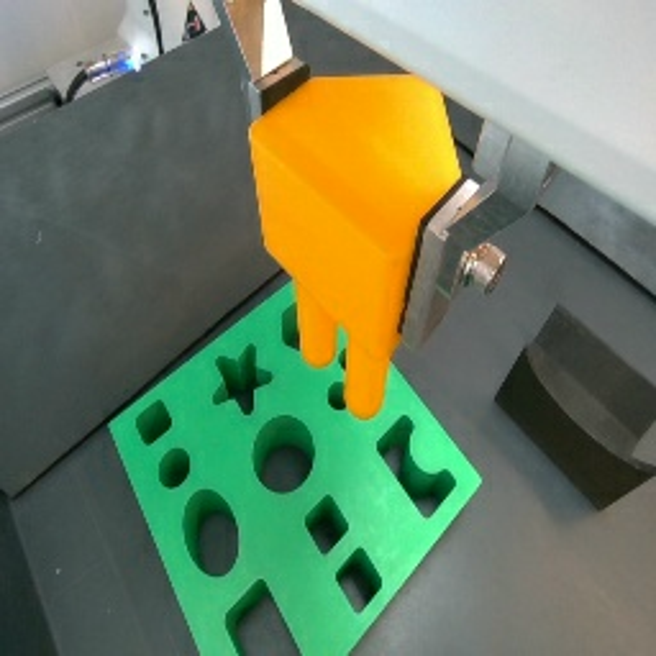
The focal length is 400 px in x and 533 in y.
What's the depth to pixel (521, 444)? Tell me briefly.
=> About 401 mm from the camera.
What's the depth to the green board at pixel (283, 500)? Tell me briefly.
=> About 324 mm from the camera.
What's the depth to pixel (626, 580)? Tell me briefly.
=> About 347 mm from the camera.
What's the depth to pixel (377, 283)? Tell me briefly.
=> About 117 mm from the camera.
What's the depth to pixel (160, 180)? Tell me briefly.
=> About 408 mm from the camera.
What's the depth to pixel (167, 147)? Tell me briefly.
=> About 409 mm from the camera.
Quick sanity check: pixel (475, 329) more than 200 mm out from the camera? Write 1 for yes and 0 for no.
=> 1
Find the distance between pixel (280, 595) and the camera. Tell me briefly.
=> 294 mm.
